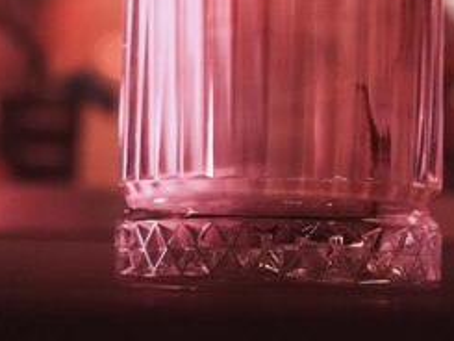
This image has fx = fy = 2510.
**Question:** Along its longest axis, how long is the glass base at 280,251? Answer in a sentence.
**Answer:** End to end, the glass base at 280,251 spans about 7.0 centimeters.

